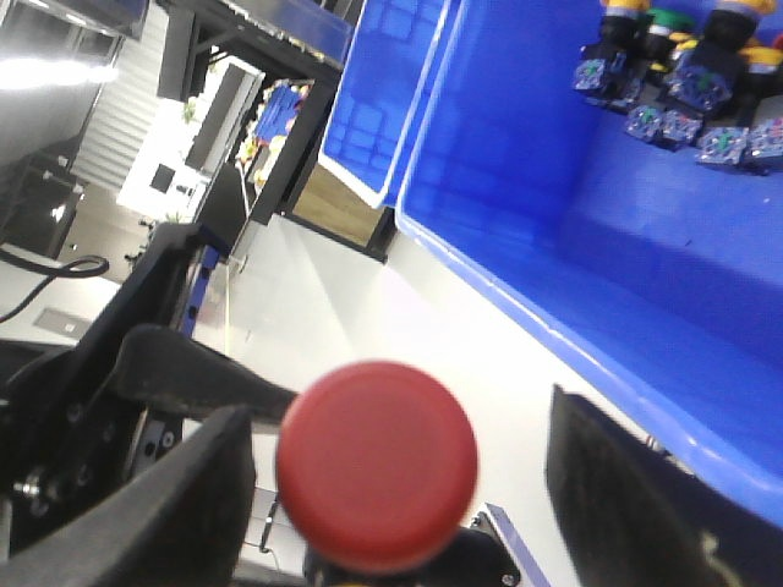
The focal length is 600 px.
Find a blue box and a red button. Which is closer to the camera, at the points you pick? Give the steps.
Blue box: pixel (634, 256), depth ~ 47.5 cm
Red button: pixel (379, 459), depth ~ 10.8 cm
Comparison: 10.8 < 47.5
Answer: red button
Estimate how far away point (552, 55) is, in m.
0.525
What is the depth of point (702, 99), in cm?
38.5
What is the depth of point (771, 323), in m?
0.357
